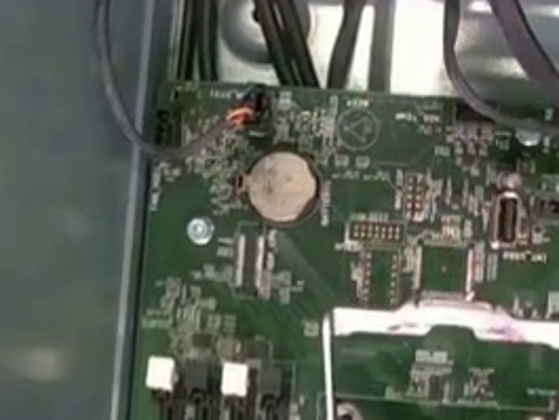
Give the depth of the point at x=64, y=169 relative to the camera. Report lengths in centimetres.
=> 20.9 centimetres or so.
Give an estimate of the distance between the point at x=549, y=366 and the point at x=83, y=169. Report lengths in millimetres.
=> ~139 millimetres
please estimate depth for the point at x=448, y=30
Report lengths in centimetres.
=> 19.9 centimetres, roughly.
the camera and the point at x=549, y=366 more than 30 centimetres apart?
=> No
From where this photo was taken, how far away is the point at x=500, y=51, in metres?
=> The depth is 0.256 metres.
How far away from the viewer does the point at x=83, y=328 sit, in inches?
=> That's 8.9 inches.
